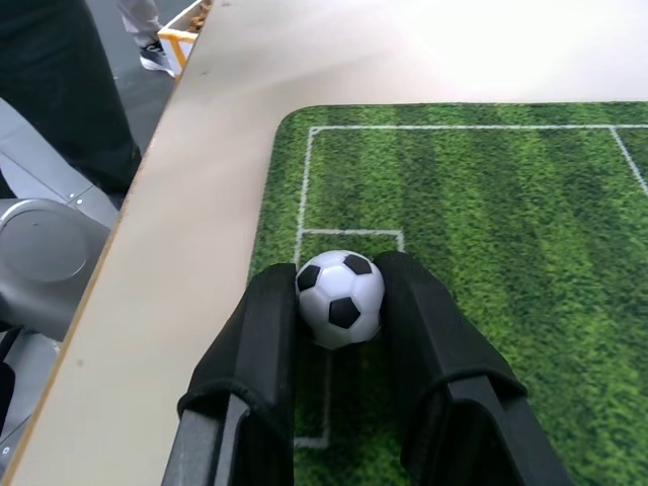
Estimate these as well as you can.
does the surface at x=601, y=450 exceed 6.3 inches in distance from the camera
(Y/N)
N

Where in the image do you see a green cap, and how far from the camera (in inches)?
No green cap visible

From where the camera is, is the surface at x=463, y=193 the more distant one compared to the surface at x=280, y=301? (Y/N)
Y

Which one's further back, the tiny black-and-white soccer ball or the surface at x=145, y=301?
surface at x=145, y=301

